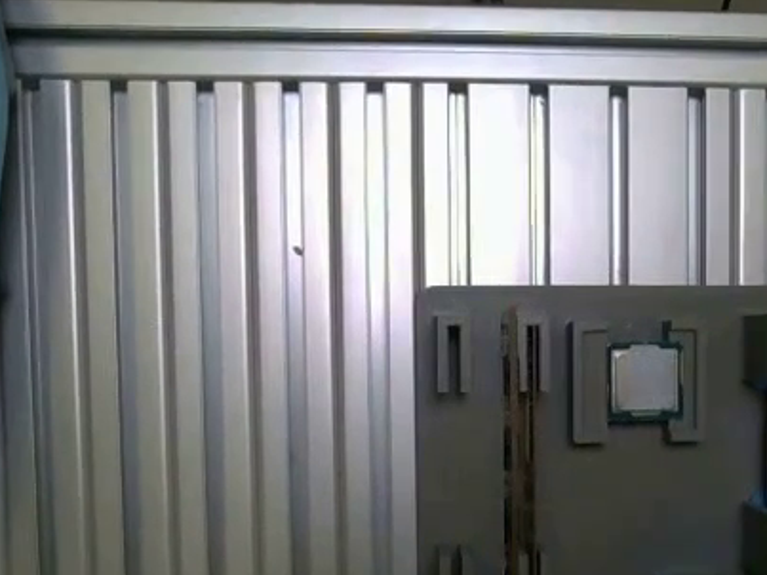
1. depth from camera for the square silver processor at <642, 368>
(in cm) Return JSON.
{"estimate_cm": 35.1}
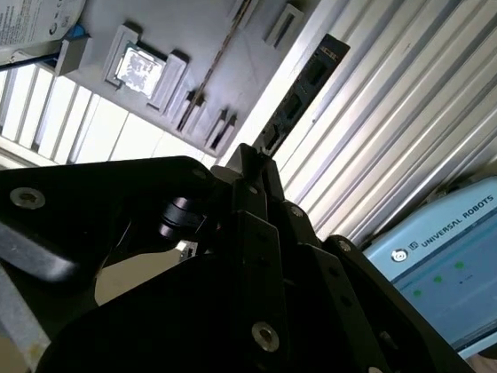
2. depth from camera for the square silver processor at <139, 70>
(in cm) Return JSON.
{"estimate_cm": 31.2}
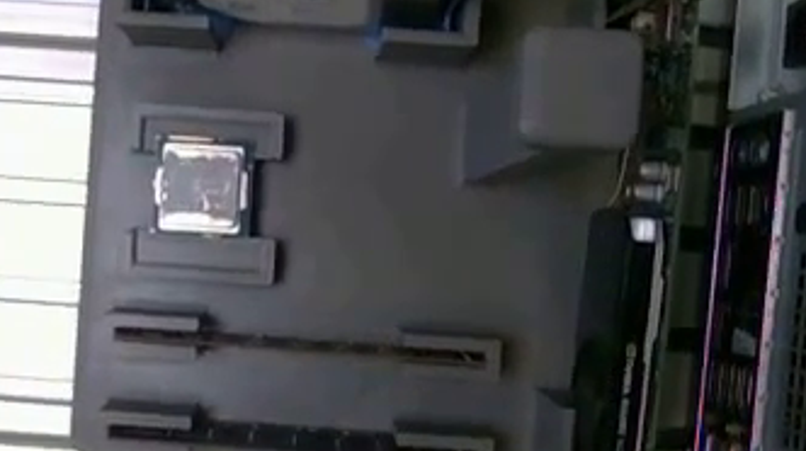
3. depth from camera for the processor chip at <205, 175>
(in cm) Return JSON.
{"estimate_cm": 35.6}
